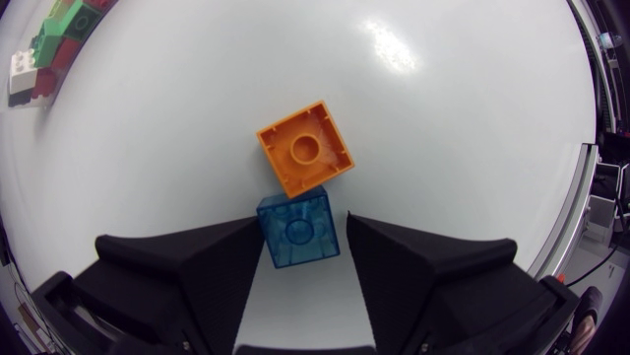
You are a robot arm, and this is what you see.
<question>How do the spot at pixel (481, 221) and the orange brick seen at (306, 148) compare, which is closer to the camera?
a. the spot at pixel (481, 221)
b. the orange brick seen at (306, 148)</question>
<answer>b</answer>
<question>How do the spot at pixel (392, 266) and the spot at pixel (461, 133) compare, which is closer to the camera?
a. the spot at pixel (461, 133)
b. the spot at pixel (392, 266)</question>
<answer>b</answer>
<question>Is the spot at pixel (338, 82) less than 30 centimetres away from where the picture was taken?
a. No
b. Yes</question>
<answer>b</answer>
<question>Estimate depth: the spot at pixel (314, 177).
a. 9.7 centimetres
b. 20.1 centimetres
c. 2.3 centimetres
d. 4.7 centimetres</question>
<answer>a</answer>
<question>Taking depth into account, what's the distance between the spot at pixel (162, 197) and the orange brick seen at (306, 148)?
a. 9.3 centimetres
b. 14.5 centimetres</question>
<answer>a</answer>
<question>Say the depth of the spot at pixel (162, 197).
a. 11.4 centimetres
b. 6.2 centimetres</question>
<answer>a</answer>
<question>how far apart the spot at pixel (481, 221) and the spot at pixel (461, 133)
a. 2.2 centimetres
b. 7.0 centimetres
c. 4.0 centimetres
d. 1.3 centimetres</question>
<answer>b</answer>
